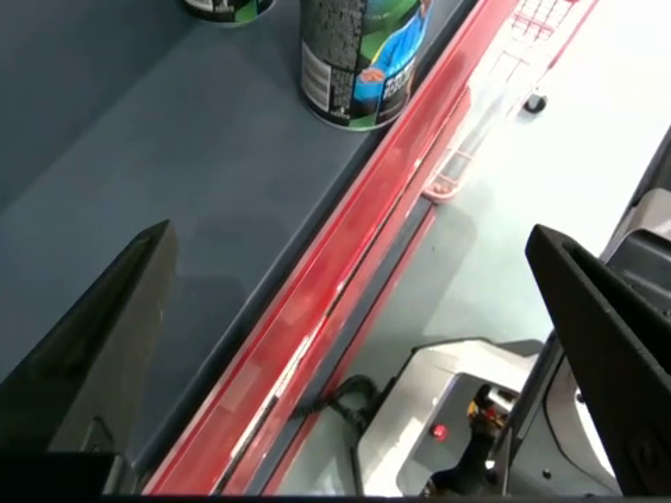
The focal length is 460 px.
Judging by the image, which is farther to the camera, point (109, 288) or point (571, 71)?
point (571, 71)

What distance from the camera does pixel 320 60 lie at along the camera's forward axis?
0.237 meters

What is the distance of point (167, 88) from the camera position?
27.8cm

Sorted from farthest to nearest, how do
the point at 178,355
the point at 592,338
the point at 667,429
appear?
the point at 178,355 > the point at 592,338 > the point at 667,429

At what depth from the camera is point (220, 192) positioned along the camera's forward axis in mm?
250

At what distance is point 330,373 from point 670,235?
0.776 m

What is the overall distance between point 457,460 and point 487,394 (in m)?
0.150

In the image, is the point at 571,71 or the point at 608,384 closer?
the point at 608,384

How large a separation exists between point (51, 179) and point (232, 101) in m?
0.112

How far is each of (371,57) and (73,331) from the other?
19.2 cm

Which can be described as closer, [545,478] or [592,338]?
[592,338]

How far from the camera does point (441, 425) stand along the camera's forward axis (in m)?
0.944

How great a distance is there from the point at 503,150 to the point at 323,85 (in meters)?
1.347

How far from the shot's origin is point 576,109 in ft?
5.145

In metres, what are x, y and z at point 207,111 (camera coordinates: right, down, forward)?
(-0.077, -0.084, 0.273)

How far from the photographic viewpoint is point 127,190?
0.247 meters

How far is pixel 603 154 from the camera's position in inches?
59.02

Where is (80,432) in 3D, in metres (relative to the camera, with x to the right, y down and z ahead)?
(-0.042, 0.030, 0.074)

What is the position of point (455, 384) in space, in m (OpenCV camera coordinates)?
(0.251, 0.284, 0.971)

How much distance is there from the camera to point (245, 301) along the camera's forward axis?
225mm

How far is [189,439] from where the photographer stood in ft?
0.650

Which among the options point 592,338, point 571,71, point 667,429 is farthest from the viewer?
point 571,71

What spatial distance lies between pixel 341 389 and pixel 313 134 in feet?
2.907
